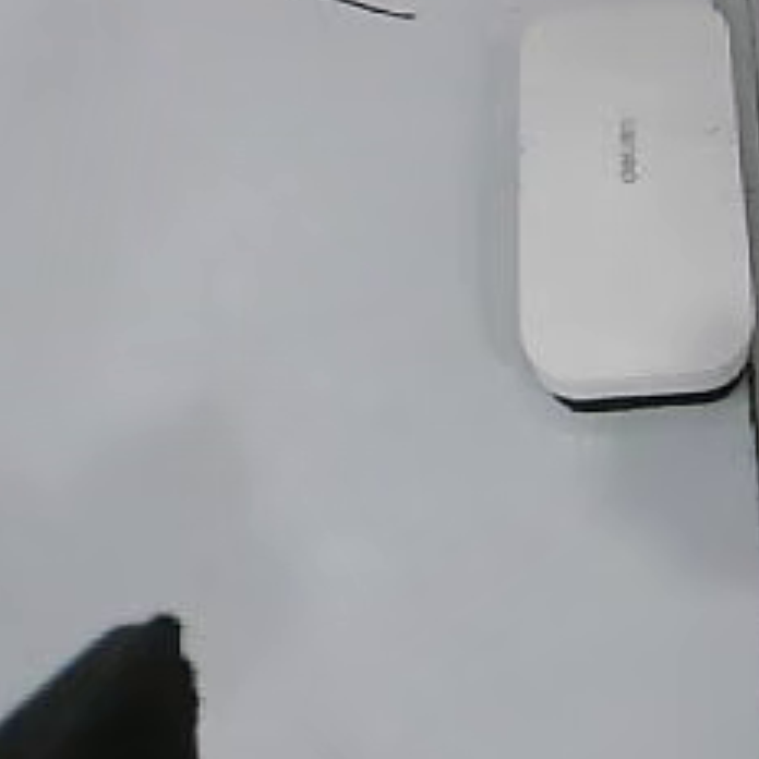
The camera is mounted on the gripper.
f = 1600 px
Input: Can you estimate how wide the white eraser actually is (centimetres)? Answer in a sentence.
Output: To grasp the white eraser, the gripper must open about 6.0 centimetres.
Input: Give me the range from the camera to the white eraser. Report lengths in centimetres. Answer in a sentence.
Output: The white eraser appears at a camera distance of 43.7 centimetres.
